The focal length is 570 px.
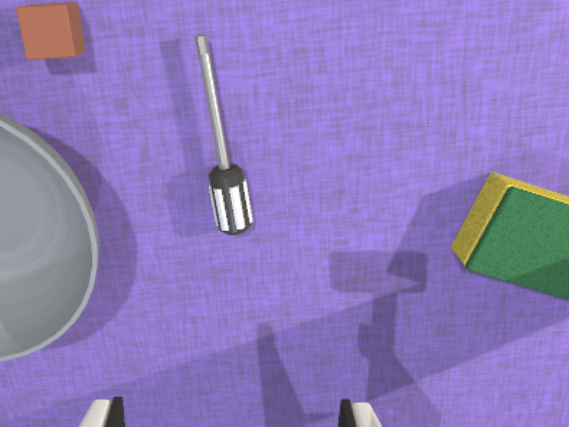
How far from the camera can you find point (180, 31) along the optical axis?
33.5 centimetres

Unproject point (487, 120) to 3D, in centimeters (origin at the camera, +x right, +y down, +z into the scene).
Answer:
(12.9, -5.9, 37.7)

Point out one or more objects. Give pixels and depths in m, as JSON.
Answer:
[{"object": "block", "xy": [51, 31], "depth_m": 0.302}, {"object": "sponge", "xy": [540, 238], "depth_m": 0.376}, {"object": "screwdriver", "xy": [225, 173], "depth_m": 0.350}]

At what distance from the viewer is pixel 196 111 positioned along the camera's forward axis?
0.354m

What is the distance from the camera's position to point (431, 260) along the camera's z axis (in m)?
0.413

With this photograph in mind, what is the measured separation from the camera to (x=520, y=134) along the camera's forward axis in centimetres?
38.3

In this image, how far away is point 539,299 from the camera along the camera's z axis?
17.14 inches

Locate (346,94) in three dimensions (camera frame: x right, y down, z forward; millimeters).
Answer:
(38, -74, 360)

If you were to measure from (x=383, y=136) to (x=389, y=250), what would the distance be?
0.083 m

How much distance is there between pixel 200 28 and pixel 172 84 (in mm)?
37

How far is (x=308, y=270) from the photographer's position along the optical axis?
0.407 meters

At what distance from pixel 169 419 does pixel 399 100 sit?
0.301 meters

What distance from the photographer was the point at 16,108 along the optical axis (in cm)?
34.2

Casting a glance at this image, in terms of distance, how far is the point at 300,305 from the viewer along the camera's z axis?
417 mm
